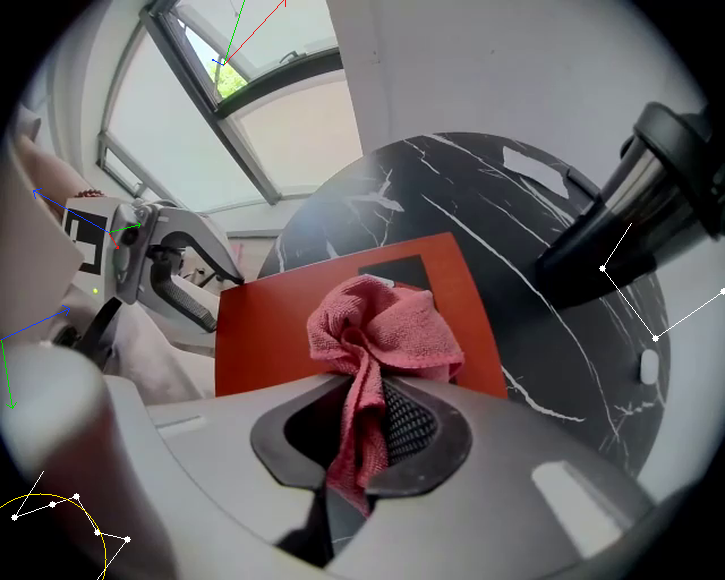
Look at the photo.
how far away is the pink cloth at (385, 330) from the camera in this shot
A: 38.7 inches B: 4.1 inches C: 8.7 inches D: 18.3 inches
B
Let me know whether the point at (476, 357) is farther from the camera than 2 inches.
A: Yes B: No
A
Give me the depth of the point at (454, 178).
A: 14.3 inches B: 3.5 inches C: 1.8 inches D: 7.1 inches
D
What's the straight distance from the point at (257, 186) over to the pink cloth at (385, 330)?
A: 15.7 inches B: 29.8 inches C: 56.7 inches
C
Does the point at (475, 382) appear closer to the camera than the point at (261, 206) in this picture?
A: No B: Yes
B
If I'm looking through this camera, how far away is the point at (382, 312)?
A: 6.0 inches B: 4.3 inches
B
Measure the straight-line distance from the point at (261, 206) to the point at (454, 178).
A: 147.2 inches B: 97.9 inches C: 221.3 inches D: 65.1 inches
D
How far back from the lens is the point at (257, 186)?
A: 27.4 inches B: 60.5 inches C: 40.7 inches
C
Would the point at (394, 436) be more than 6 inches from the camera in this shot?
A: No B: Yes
A
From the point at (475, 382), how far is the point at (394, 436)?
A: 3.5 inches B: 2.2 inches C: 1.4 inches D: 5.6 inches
B
